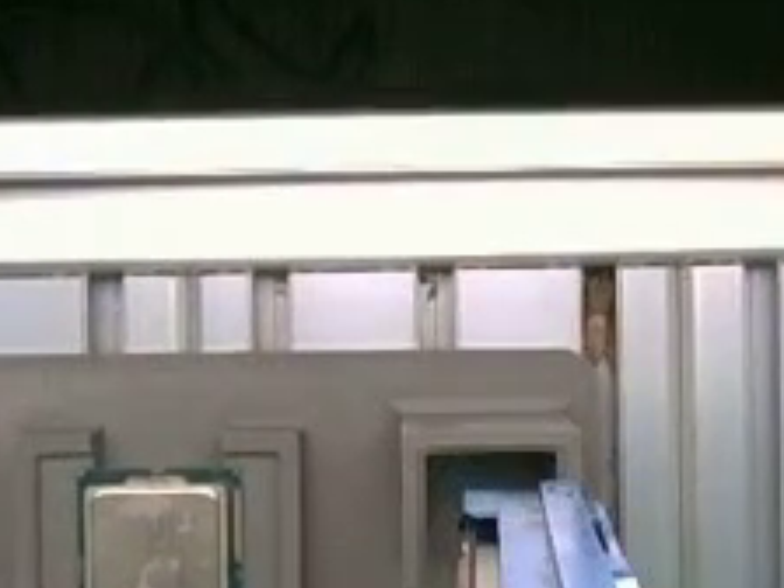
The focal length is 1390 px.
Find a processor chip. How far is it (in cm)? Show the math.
Location: (155, 526)
Endpoints: (82, 551), (236, 551)
Size in the image = 236 − 82 = 154 px
True size ≈ 3.5 cm
Depth = focal length × true size / size in the image = 1390 × 3.5 / 154 = 31.6 cm
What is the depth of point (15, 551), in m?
0.317
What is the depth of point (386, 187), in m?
0.335
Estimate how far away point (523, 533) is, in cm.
21.8
